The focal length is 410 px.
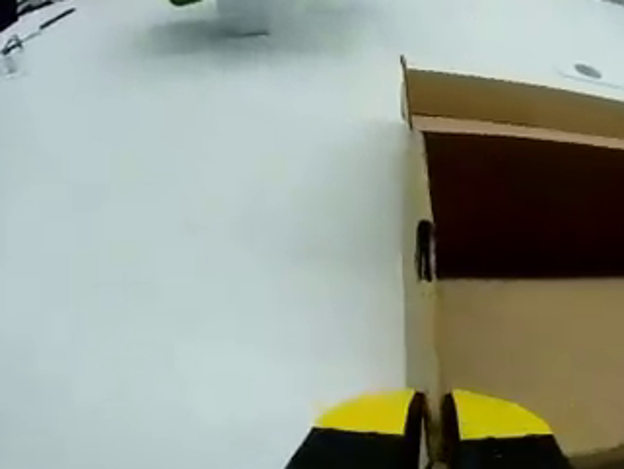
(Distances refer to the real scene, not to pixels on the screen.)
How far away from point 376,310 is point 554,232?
114 millimetres

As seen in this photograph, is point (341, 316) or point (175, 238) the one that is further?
point (175, 238)

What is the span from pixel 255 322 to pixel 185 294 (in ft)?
0.17

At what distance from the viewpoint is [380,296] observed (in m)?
0.24

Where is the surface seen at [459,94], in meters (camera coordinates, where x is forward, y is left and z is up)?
(0.314, -0.121, 0.118)

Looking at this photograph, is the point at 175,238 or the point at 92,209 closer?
the point at 175,238

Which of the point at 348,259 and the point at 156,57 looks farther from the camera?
the point at 156,57

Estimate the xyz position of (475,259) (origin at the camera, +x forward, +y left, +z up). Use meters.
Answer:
(0.226, -0.095, -0.016)

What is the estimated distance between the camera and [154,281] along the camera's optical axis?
26.1 cm

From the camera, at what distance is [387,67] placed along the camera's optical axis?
0.44 metres

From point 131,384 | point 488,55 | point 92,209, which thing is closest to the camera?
point 131,384

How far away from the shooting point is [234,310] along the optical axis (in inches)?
9.51

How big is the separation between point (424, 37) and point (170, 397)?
514mm

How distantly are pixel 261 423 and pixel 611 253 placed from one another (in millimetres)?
230

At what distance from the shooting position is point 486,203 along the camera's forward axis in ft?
0.66

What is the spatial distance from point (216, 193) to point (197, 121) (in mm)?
115

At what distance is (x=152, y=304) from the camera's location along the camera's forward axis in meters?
0.25

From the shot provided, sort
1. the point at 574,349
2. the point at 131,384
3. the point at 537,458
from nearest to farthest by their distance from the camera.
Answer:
the point at 537,458 < the point at 574,349 < the point at 131,384

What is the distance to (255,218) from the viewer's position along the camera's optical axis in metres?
0.29

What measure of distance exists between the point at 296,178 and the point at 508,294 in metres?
0.18

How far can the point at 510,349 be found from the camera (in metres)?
0.19

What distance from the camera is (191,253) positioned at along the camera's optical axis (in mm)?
274

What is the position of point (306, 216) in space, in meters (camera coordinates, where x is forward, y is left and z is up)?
(0.287, 0.004, 0.012)
